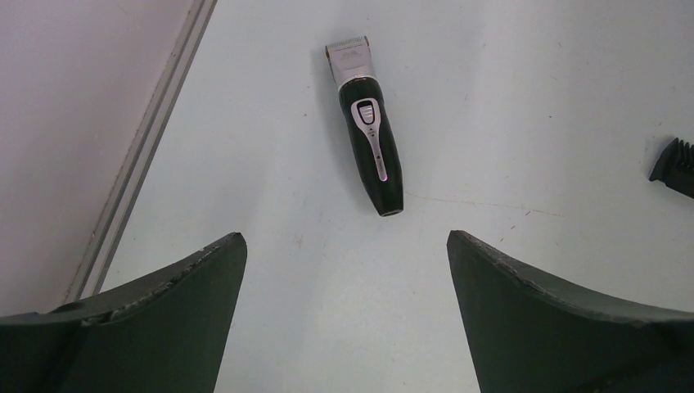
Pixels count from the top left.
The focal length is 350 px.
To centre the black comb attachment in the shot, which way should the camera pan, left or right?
right

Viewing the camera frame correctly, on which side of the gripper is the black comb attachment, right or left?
right

